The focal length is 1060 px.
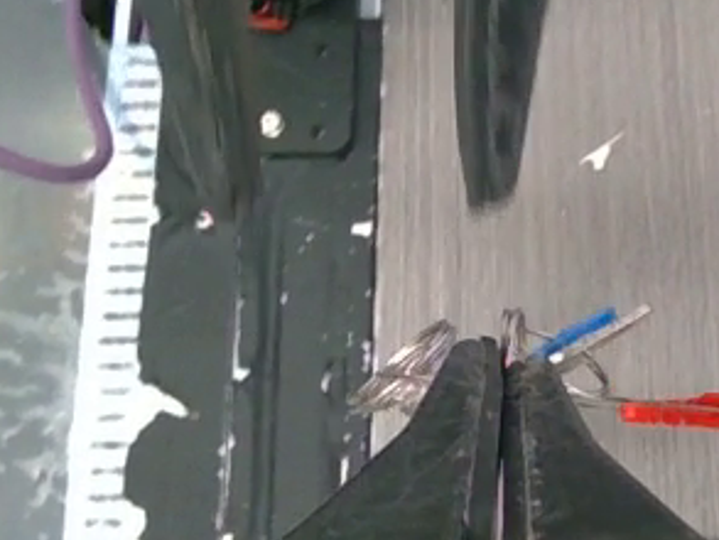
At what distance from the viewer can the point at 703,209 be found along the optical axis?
0.451 meters

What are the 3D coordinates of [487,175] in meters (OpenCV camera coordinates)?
(0.016, -0.012, 0.129)

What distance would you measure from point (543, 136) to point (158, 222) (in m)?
0.176

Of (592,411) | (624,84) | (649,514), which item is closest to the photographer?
(649,514)

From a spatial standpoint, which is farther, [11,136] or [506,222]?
[11,136]

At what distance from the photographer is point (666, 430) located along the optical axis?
0.432m

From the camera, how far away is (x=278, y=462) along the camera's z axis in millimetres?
459

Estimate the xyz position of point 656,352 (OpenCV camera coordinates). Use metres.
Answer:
(0.127, 0.035, 0.440)

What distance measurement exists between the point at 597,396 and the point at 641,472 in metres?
0.036

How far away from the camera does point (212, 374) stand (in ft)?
1.547

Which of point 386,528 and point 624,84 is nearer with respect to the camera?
point 386,528

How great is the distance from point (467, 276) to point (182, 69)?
35.0cm

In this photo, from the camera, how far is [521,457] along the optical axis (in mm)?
102

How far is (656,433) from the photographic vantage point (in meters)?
0.433

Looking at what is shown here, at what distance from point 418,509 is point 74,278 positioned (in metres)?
0.424

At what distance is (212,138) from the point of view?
12.7 centimetres

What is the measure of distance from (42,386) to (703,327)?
11.24 inches

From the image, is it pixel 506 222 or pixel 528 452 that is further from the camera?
pixel 506 222

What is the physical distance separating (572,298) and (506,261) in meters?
0.033

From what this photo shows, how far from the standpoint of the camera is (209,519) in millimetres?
457

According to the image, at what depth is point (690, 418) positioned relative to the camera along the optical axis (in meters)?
0.429

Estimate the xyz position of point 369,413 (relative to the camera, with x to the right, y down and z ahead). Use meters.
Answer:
(0.006, 0.061, 0.456)

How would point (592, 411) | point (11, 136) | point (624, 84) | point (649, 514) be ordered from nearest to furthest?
point (649, 514) → point (592, 411) → point (624, 84) → point (11, 136)
